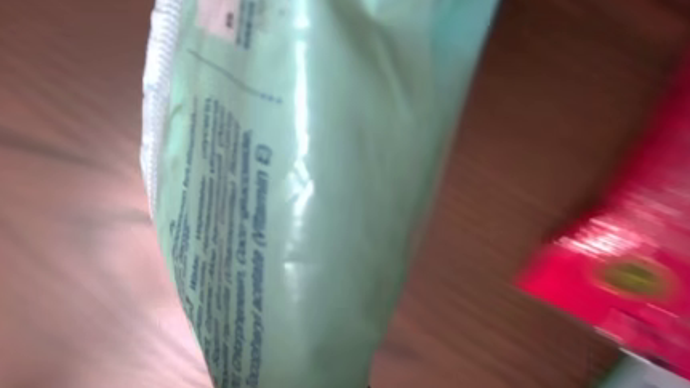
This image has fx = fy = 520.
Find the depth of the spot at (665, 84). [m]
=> 0.257 metres.
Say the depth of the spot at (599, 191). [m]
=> 0.267 metres.
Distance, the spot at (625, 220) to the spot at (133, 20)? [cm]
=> 24.8 centimetres.
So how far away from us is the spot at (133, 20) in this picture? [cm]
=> 25.2 centimetres.
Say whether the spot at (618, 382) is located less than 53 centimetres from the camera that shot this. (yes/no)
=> Yes.
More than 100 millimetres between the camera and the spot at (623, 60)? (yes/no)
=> Yes.
